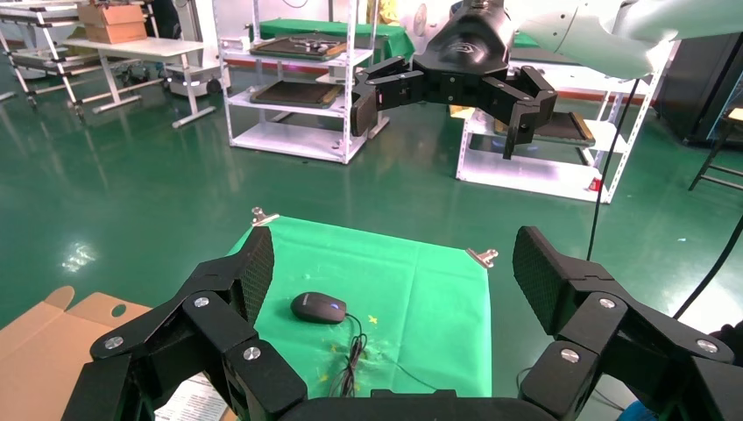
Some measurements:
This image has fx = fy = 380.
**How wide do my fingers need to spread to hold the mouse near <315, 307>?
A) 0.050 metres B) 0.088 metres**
A

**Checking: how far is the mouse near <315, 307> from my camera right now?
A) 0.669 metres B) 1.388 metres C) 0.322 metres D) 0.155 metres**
A

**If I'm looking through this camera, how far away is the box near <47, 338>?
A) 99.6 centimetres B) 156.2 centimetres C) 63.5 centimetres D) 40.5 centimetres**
C

